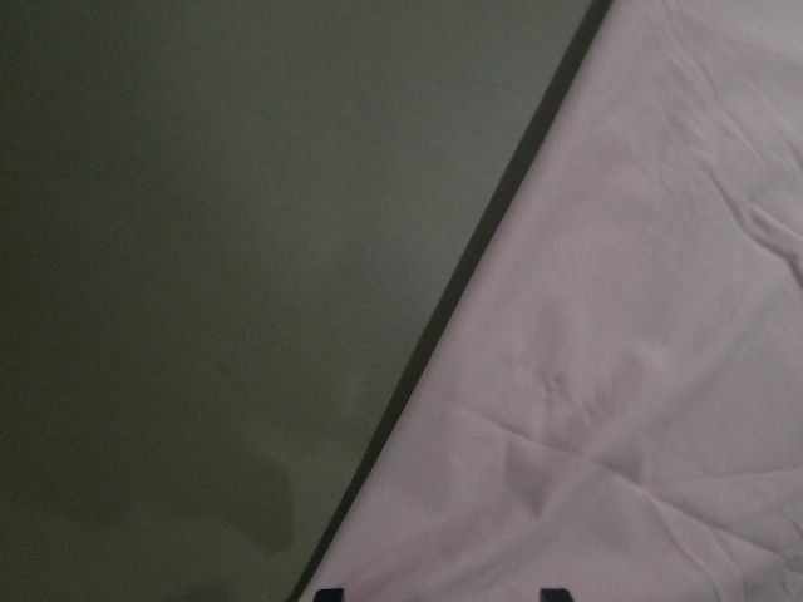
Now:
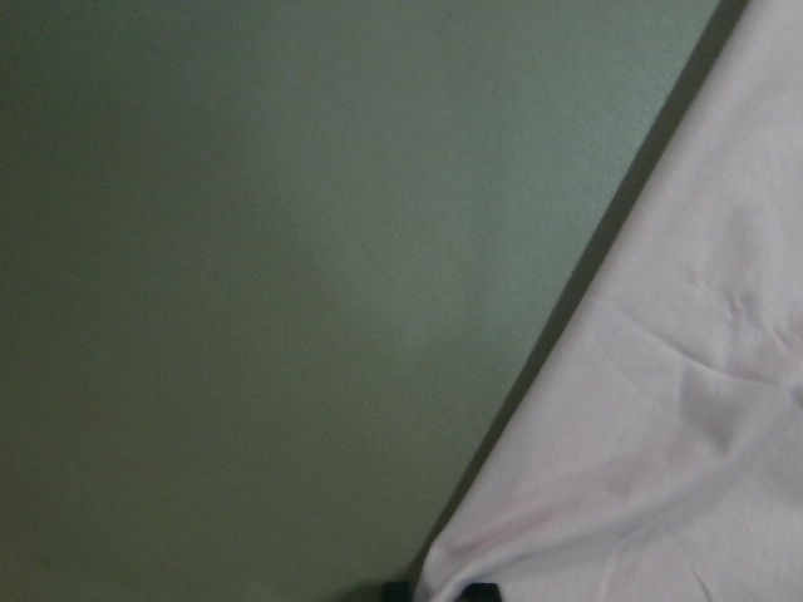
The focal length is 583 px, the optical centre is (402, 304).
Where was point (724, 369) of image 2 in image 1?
[540, 440]
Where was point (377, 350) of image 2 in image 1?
[231, 451]
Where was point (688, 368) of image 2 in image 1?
[510, 441]
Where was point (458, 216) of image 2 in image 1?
[301, 328]
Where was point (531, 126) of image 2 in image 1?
[364, 245]
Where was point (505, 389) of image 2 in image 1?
[348, 474]
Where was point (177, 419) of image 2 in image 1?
[49, 528]
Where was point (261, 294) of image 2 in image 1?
[123, 411]
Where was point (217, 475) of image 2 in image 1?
[88, 574]
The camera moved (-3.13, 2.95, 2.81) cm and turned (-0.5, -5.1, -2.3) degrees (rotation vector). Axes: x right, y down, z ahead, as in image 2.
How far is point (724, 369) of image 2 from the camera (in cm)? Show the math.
Match in image 1: (540, 440)
Lens distortion: small
Without the rotation = (540, 440) rotated by (0.5, 5.1, 2.3) degrees = (590, 445)
Shift in x = 590 - 724 = -134 px
Pixels from centre = 590 - 402 = 188 px
Depth = (focal length × move right - pixels from centre × move ahead) / shift = (583 × (-3.13) - 188 × 2.81) / (-134) = (-1824.79 - 528.28) / (-134) = -2353.07 / (-134) = 17.6 cm
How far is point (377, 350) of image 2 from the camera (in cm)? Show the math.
Match in image 1: (231, 451)
Lens distortion: small
Without the rotation = (231, 451) rotated by (0.5, 5.1, 2.3) degrees = (281, 437)
Shift in x = 281 - 377 = -96 px
Pixels from centre = 281 - 402 = -121 px
Depth = (focal length × move right - pixels from centre × move ahead) / shift = (583 × (-3.13) - (-121) × 2.81) / (-96) = (-1824.79 - (-340.01)) / (-96) = -1484.78 / (-96) = 15.5 cm
